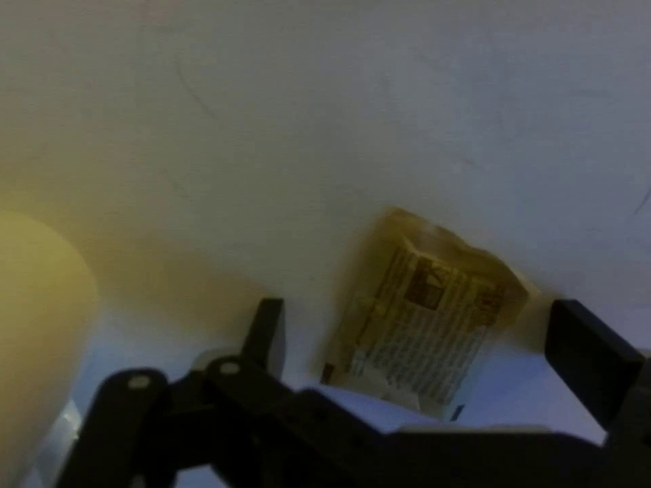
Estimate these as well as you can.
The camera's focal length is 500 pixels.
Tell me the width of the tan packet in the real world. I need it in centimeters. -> Around 4.8 centimeters
